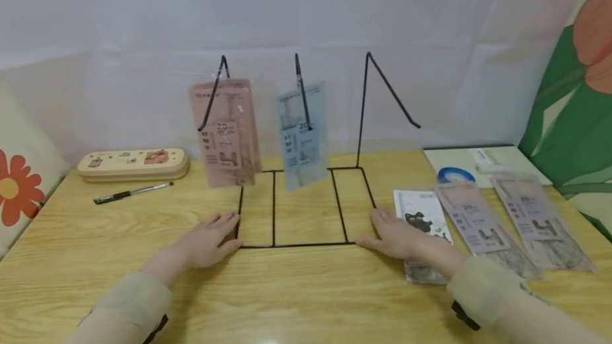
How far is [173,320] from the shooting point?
44.6 centimetres

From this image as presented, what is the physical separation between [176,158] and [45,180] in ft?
0.900

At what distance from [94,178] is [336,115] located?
51.9 cm

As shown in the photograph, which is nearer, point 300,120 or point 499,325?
point 499,325

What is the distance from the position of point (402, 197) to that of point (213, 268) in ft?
1.237

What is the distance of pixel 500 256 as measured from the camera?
53.2 cm

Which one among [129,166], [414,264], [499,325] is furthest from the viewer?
[129,166]

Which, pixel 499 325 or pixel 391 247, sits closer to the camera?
pixel 499 325

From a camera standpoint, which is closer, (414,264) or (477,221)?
(414,264)

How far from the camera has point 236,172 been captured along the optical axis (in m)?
0.559

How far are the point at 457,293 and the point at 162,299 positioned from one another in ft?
1.135

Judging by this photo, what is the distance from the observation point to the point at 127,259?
50.9 cm

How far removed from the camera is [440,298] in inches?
18.96

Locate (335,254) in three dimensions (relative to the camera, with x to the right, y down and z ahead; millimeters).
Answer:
(48, 149, 540)

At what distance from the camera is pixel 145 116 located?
66.4cm

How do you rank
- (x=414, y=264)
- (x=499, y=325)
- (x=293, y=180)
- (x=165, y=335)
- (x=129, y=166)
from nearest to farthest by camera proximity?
(x=499, y=325) < (x=165, y=335) < (x=414, y=264) < (x=293, y=180) < (x=129, y=166)

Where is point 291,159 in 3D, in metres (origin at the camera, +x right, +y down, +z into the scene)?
(-0.024, -0.024, 0.531)

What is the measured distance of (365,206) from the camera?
2.046 ft

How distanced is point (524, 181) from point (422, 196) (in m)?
0.209

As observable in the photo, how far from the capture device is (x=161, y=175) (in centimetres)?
65.0

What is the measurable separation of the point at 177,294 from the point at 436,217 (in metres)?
0.456

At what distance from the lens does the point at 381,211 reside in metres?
0.606

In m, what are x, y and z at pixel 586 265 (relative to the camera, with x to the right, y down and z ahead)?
(0.431, 0.158, 0.524)
